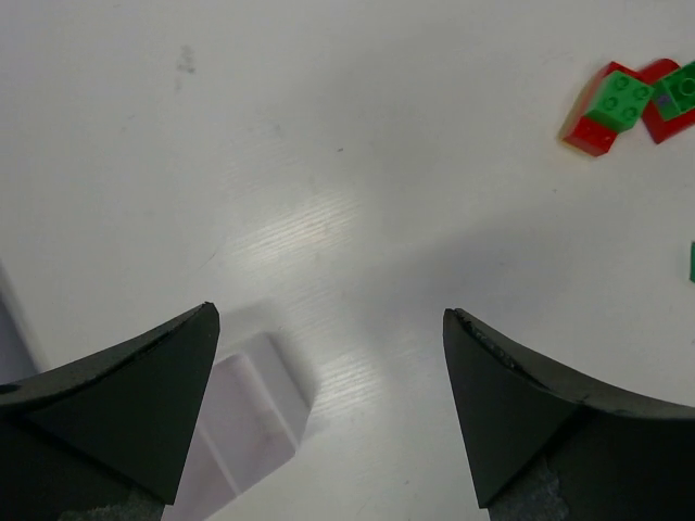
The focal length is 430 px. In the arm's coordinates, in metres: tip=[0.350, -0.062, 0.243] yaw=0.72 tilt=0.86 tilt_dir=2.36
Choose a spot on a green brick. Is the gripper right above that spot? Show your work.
Green brick: pixel (621, 98)
Going straight down, the gripper lands at: (360, 277)
Gap right in the picture: about 0.192 m
Gap up in the picture: about 0.137 m
Picture right, in the arm's axes = (cos(yaw), sin(yaw)) = (cos(0.72), sin(0.72)) = (0.752, 0.659)
Picture up, in the arm's axes = (-sin(yaw), cos(yaw)) = (-0.659, 0.752)
Move = gap right * picture right + gap up * picture up = 0.192 * (0.752, 0.659) + 0.137 * (-0.659, 0.752) = (0.054, 0.230) m
Target = tip + move = (0.350, -0.062) + (0.054, 0.230) = (0.404, 0.168) m
Length of the move = sqrt(0.054^2 + 0.230^2) = 0.236 m
Lined up (within 0.02 m)? 0.236 >= 0.02, so no
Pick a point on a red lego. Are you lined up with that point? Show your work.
Red lego: pixel (662, 129)
Going straight down, the gripper lands at: (360, 277)
Gap right in the picture: about 0.248 m
Gap up in the picture: about 0.126 m
Picture right, in the arm's axes = (cos(yaw), sin(yaw)) = (cos(0.72), sin(0.72)) = (0.752, 0.659)
Picture up, in the arm's axes = (-sin(yaw), cos(yaw)) = (-0.659, 0.752)
Move = gap right * picture right + gap up * picture up = 0.248 * (0.752, 0.659) + 0.126 * (-0.659, 0.752) = (0.103, 0.258) m
Target = tip + move = (0.350, -0.062) + (0.103, 0.258) = (0.453, 0.196) m
Length of the move = sqrt(0.103^2 + 0.258^2) = 0.278 m
Lined up (within 0.02 m)? 0.278 >= 0.02, so no
